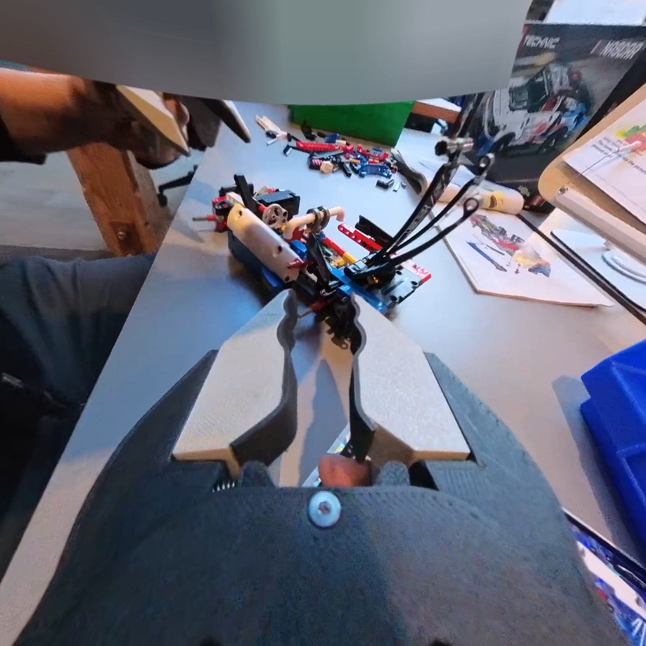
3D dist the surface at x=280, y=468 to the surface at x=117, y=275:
0.360 m
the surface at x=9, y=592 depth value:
0.112 m
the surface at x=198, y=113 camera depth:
0.259 m
